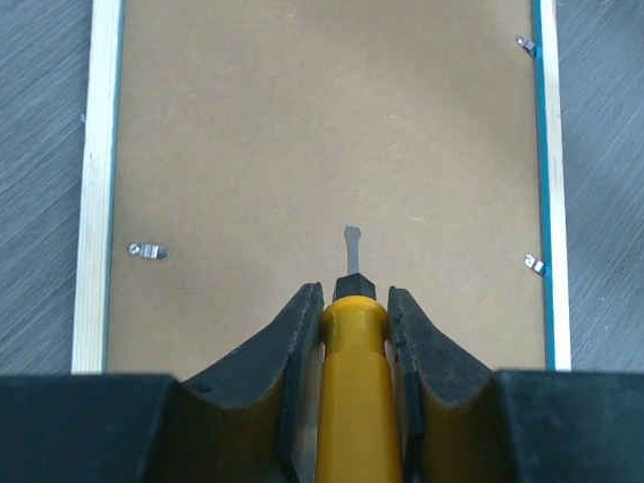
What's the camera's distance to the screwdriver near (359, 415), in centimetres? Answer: I'd estimate 9.4 cm.
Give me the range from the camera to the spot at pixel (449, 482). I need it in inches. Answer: Roughly 2.3 in from the viewpoint.
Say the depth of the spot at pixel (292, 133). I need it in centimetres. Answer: Close to 33.4 cm.
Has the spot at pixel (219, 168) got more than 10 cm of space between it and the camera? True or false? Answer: true
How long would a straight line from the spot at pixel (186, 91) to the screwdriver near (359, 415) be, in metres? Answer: I get 0.278 m.
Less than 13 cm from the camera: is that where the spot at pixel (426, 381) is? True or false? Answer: true
